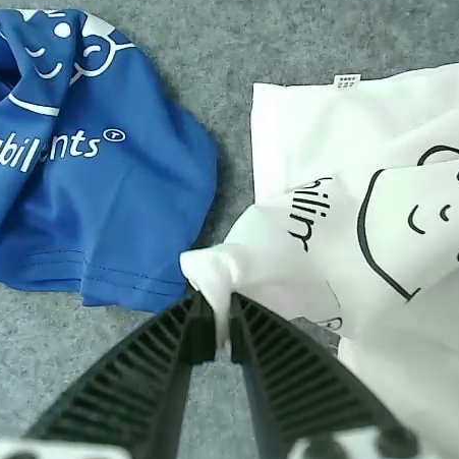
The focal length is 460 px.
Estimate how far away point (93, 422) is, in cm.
8.3
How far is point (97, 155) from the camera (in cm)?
24.7
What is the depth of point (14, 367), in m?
0.269
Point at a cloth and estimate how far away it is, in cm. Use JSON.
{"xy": [87, 173], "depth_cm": 24.3}
